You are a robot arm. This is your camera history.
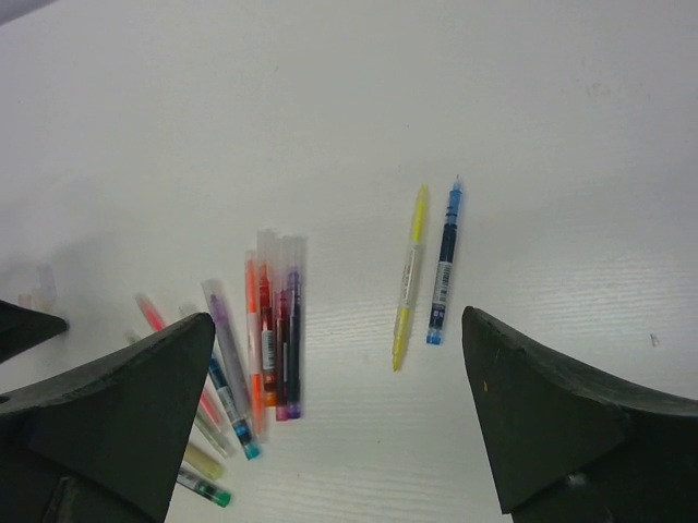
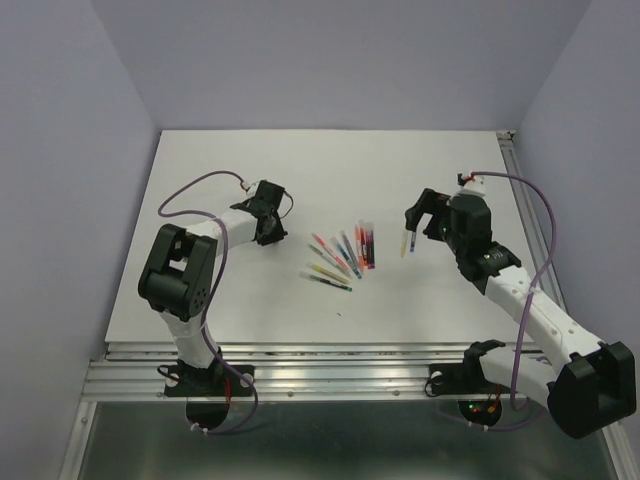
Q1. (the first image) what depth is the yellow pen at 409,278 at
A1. Approx. 0.309 m.

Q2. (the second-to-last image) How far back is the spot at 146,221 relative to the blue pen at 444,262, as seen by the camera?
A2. Approx. 0.114 m.

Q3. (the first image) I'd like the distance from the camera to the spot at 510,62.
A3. Approx. 0.323 m.

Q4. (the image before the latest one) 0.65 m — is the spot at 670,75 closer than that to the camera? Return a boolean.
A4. True

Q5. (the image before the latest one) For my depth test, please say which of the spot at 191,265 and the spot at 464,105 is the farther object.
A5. The spot at 191,265.

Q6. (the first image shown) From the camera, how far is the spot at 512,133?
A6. Approx. 0.312 m.

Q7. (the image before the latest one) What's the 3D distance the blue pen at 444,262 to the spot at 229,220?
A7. Approx. 0.194 m.

